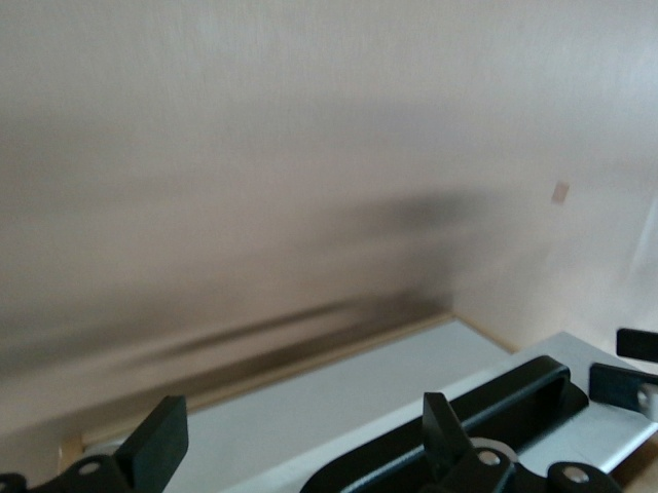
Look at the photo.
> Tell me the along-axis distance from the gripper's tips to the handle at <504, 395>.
Estimated 8.0 cm.
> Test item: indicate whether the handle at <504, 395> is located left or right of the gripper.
Confirmed: right.
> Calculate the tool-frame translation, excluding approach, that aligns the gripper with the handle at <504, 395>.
Move the gripper 11.8 cm right and 3.5 cm down.
